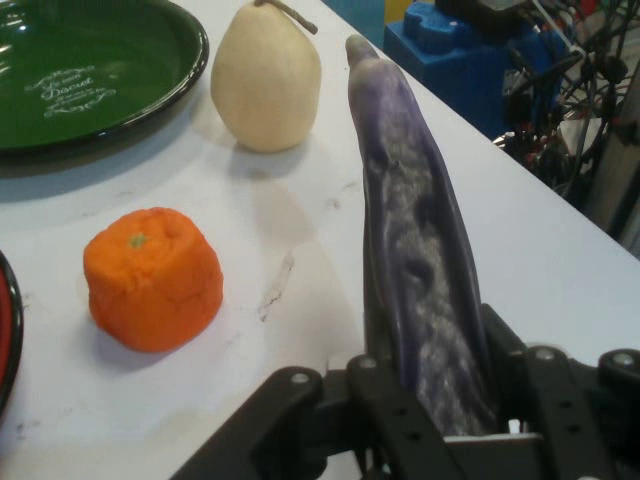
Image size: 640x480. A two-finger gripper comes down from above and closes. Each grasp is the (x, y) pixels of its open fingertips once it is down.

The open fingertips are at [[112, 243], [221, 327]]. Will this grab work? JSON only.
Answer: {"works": true}

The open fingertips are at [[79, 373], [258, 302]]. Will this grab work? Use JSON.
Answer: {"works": false, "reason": "slips"}

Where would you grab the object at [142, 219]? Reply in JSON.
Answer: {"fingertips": [[69, 322], [241, 266]]}

